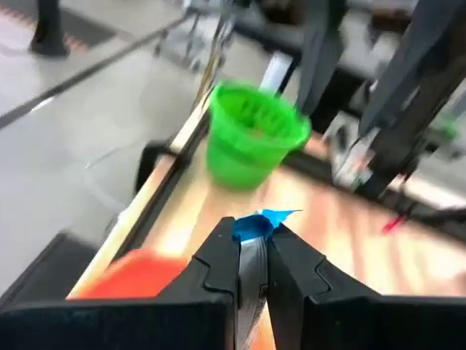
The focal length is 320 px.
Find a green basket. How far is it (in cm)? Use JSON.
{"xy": [264, 122], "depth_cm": 58.6}
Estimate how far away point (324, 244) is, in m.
0.53
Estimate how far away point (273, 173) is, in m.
0.62
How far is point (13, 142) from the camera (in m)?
1.56
